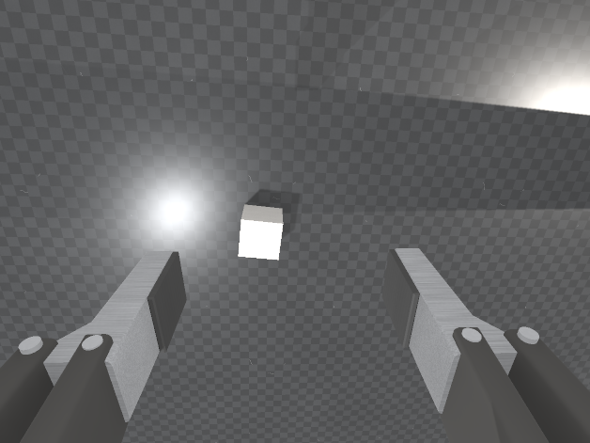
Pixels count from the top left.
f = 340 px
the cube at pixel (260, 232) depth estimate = 25 centimetres
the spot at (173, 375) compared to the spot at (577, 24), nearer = the spot at (577, 24)
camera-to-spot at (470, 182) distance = 27 centimetres
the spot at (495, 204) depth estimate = 28 centimetres
